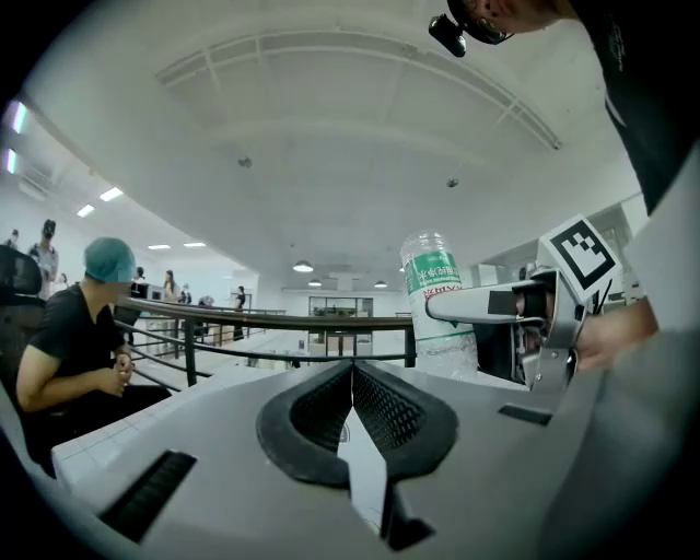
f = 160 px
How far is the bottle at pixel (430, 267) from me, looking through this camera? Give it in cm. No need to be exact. 17
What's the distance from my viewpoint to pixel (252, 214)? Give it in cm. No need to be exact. 344
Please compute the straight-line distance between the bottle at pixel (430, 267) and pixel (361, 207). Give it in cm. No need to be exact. 394
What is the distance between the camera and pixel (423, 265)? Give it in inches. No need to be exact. 7
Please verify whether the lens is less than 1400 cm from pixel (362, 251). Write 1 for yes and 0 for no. 1
